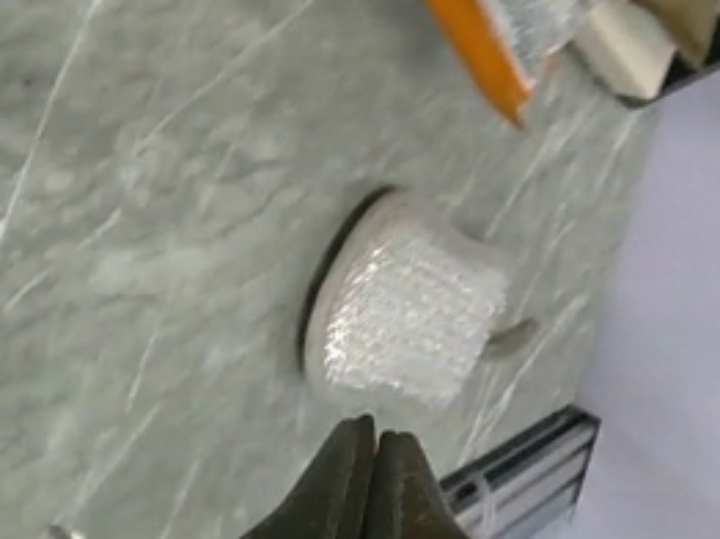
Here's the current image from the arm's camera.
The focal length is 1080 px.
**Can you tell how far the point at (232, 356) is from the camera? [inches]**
15.8 in

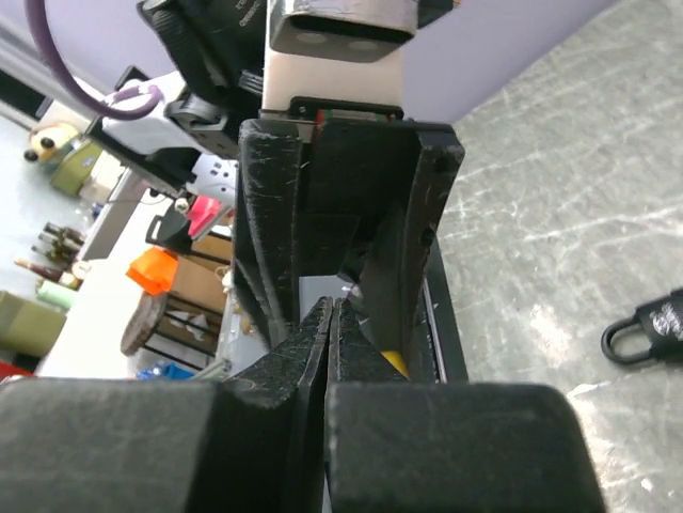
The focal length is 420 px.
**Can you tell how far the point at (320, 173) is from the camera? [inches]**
7.1 in

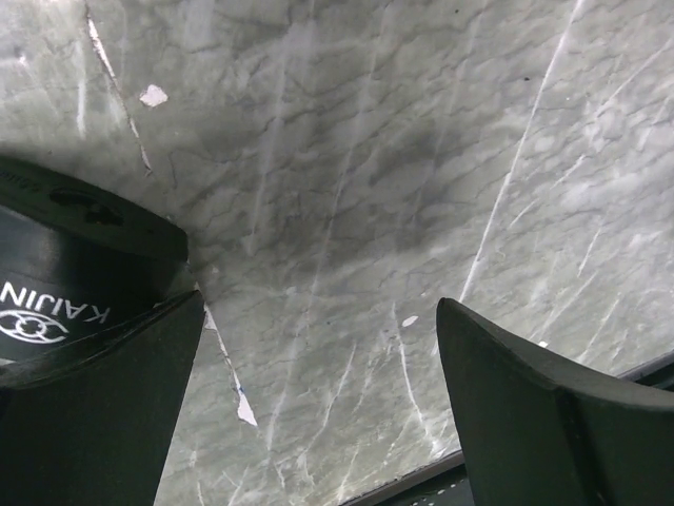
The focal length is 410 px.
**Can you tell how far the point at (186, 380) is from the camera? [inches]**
5.3 in

